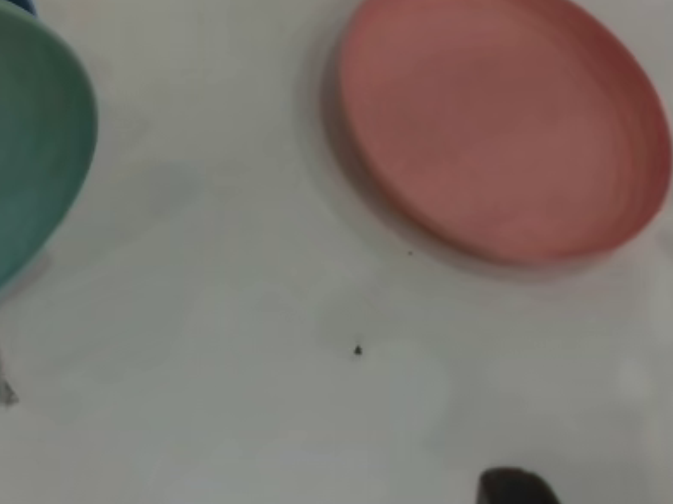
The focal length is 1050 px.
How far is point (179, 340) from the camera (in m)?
0.484
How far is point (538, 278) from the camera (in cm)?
56.6
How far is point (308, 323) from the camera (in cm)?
50.9
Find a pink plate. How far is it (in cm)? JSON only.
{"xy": [503, 117], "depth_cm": 60.6}
